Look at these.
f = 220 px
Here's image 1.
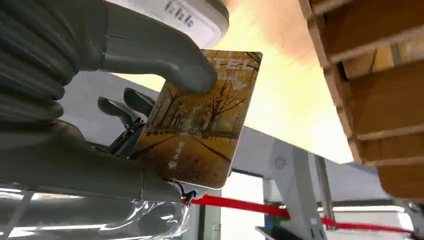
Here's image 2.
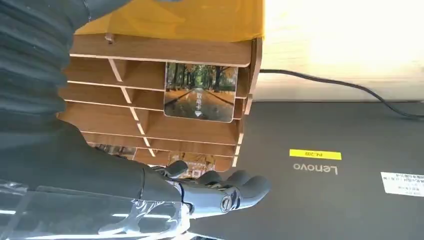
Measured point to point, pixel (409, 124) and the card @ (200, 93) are 33 cm apart.
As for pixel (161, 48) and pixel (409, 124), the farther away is pixel (409, 124).
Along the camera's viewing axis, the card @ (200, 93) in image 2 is 16 cm out.
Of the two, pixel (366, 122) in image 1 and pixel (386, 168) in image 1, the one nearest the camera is pixel (366, 122) in image 1.
